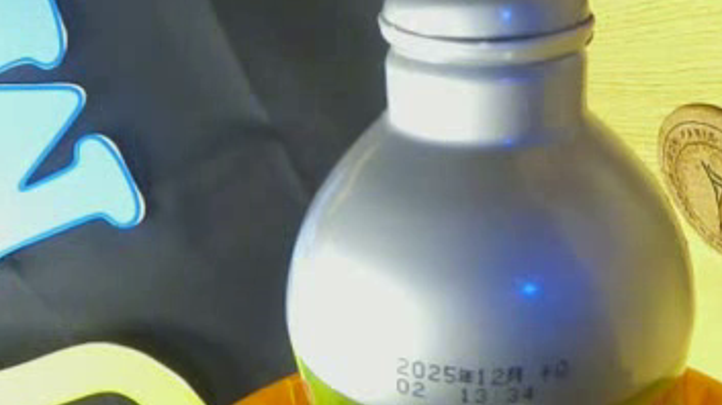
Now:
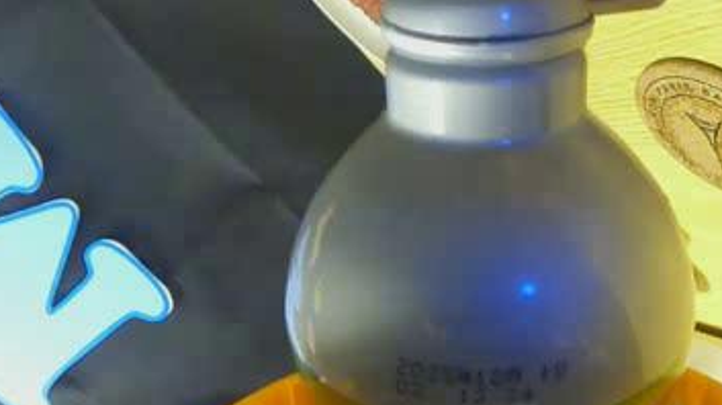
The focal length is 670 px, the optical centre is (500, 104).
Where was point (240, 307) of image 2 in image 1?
[208, 239]
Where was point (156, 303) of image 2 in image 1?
[127, 211]
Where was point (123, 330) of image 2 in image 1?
[86, 227]
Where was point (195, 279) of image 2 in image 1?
[174, 198]
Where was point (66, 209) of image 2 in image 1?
[73, 95]
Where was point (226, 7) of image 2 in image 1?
out of view
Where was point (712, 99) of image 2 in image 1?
out of view
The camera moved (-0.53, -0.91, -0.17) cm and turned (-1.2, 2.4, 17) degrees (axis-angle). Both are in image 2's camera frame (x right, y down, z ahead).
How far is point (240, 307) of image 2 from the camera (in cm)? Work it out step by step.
Same point in image 1: (208, 239)
Lens distortion: too large to triangulate
Estimated depth ≈ 63.1 cm
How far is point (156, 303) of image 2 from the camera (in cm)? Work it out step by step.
Same point in image 1: (127, 211)
Lens distortion: too large to triangulate
Estimated depth ≈ 60.2 cm
